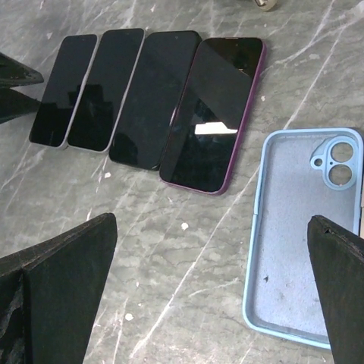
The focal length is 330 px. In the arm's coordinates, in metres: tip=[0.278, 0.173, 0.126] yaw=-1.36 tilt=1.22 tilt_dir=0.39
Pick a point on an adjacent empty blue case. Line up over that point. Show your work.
Adjacent empty blue case: at (295, 228)
Where the gripper would land: (284, 247)
Error right in the image ~ 0.009 m
Error up in the image ~ 0.013 m
Image right, in the arm's axes = (cos(yaw), sin(yaw)) = (cos(-1.36), sin(-1.36)) = (0.209, -0.978)
Image up, in the arm's axes = (-sin(yaw), cos(yaw)) = (0.978, 0.209)
Move = error right * image right + error up * image up = 0.009 * (0.209, -0.978) + 0.013 * (0.978, 0.209) = (0.015, -0.006) m
Goal = tip + move = (0.278, 0.173) + (0.015, -0.006) = (0.293, 0.167) m
Distance to move = sqrt(0.015**2 + (-0.006)**2) = 0.016 m
Lined up before the move (within 0.02 m)? 0.016 < 0.02, so yes
